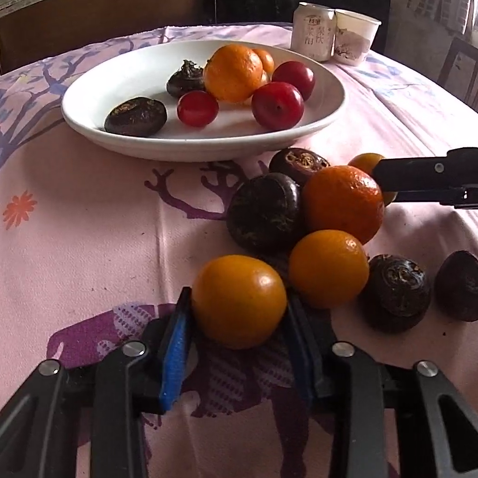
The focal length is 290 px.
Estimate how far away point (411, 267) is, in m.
0.124
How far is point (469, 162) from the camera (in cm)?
10.4
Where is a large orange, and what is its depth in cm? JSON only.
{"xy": [240, 300], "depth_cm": 9.8}
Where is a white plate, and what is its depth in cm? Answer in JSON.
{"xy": [139, 72], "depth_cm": 27.8}
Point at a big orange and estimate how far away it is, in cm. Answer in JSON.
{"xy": [232, 75], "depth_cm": 18.0}
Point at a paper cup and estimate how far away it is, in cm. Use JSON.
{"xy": [356, 30], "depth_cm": 32.5}
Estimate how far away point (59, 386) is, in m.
0.058
